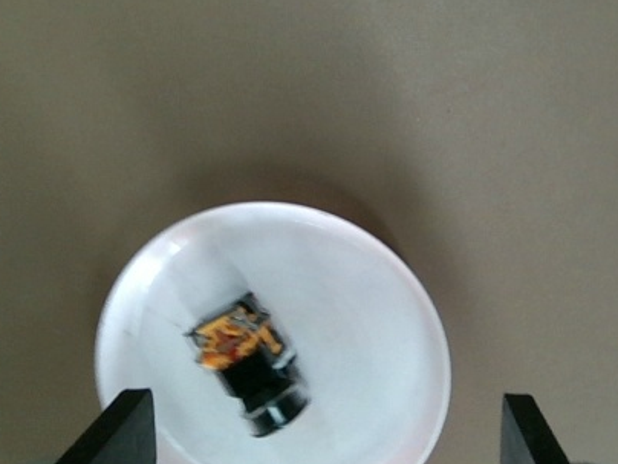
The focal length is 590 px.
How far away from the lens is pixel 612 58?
0.269 meters

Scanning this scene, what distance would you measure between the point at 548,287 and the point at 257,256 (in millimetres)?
151

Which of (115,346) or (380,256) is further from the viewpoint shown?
(115,346)

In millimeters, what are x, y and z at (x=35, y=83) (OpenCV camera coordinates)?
(-138, -76, 312)

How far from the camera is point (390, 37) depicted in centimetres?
28.2

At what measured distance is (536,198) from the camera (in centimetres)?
28.9

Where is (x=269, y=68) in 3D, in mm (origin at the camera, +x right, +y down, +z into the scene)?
(-19, -82, 293)

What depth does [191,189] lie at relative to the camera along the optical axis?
31.3 cm

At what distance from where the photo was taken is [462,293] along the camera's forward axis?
306 millimetres

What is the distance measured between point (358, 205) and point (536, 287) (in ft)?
0.333

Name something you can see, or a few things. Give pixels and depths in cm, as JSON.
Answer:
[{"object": "plate", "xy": [384, 328], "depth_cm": 30.9}, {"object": "switch", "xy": [245, 357], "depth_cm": 30.0}]

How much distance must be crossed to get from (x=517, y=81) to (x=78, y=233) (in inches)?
9.46

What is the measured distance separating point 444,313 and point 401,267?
0.040m

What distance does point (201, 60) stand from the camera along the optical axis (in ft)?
0.975

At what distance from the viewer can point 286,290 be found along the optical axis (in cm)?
31.3

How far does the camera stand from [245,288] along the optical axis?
315 millimetres

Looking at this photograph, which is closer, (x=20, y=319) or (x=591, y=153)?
(x=591, y=153)

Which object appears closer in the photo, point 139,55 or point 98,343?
point 139,55
